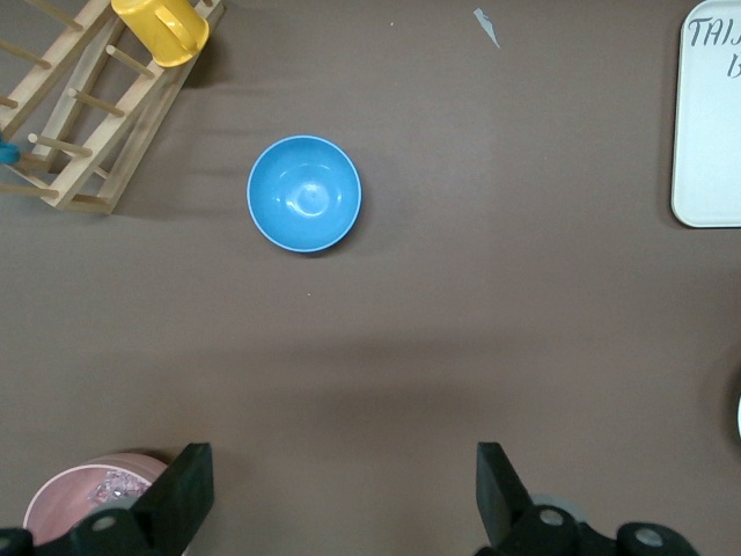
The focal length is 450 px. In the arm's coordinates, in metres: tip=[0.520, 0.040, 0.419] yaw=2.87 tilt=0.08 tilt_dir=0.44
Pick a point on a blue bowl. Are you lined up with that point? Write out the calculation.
Blue bowl: at (305, 194)
Where the gripper would land: (385, 286)
Offset right in the picture ~ -0.098 m
Offset up in the picture ~ 0.119 m
Picture right, in the arm's axes = (cos(yaw), sin(yaw)) = (cos(2.87), sin(2.87)) = (-0.963, 0.268)
Picture up, in the arm's axes = (-sin(yaw), cos(yaw)) = (-0.268, -0.963)
Move = offset right * picture right + offset up * picture up = -0.098 * (-0.963, 0.268) + 0.119 * (-0.268, -0.963) = (0.062, -0.141) m
Target = tip + move = (0.520, 0.040) + (0.062, -0.141) = (0.582, -0.101) m
Distance to move = sqrt(0.062**2 + (-0.141)**2) = 0.154 m
Lined up (within 0.02 m)? 0.154 >= 0.02, so no
